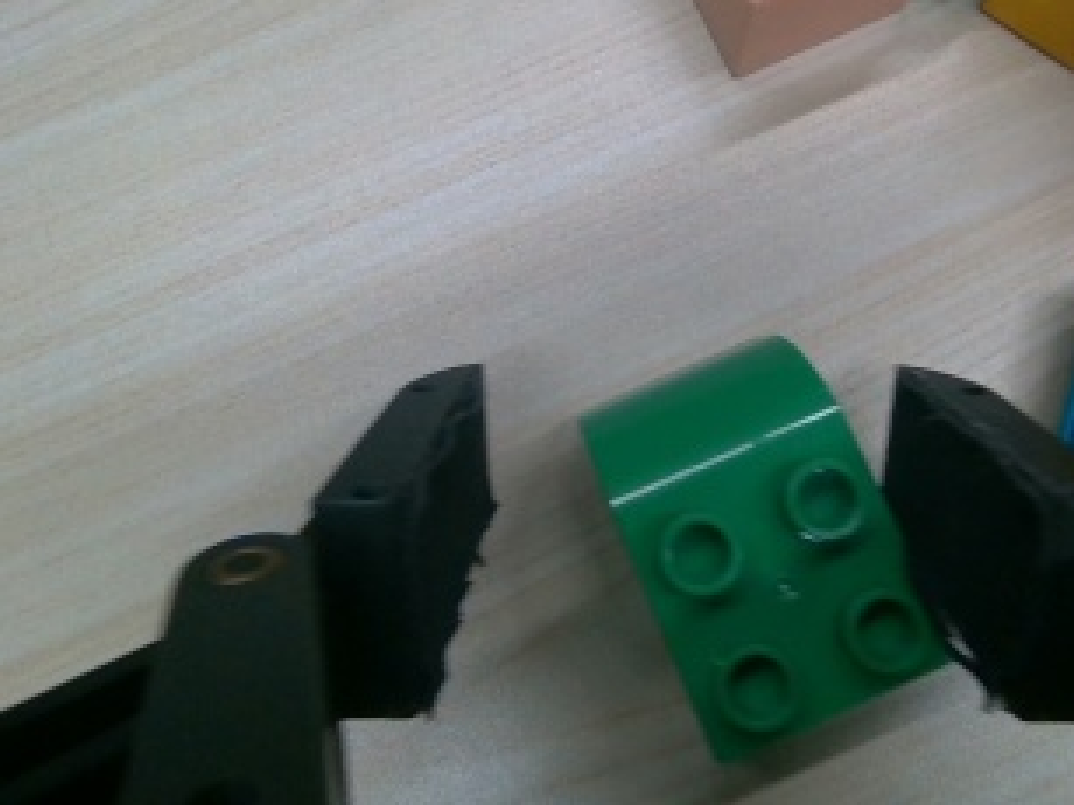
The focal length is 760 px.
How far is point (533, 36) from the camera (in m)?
0.127
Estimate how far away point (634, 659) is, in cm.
11.0
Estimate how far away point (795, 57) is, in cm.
12.4
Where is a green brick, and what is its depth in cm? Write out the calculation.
Pixel: (732, 474)
Opposite edges: (690, 373), (835, 711)
Size in pixels = √((835 − 690)² + (711 − 373)²) = 368 px
Physical size ≈ 4.4 cm
Distance from the camera = focal length × physical size ÷ size in pixels = 760 × 4.4 ÷ 368 = 9.1 cm
